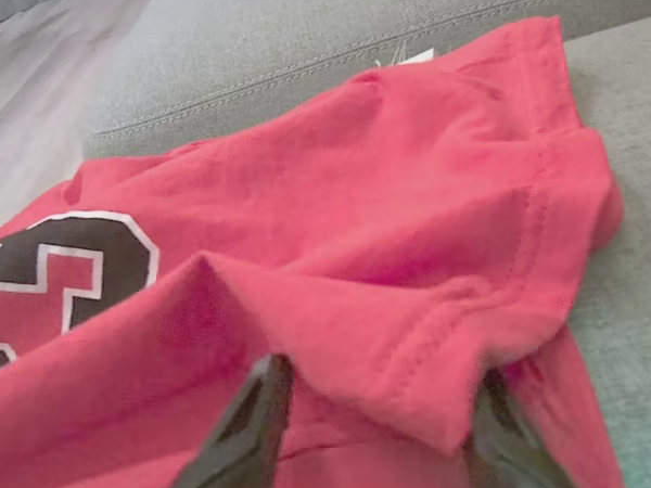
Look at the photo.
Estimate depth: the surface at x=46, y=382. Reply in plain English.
The camera is 130 millimeters from the surface at x=46, y=382.
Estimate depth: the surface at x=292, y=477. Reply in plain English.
The camera is 117 millimeters from the surface at x=292, y=477.
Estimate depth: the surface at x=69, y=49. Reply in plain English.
The camera is 2299 millimeters from the surface at x=69, y=49.
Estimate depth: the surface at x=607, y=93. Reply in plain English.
The camera is 208 millimeters from the surface at x=607, y=93.
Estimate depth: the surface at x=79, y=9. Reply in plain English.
The camera is 2841 millimeters from the surface at x=79, y=9.
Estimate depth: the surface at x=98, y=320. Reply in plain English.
The camera is 135 millimeters from the surface at x=98, y=320.
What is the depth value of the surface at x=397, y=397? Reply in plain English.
94 millimeters or so.
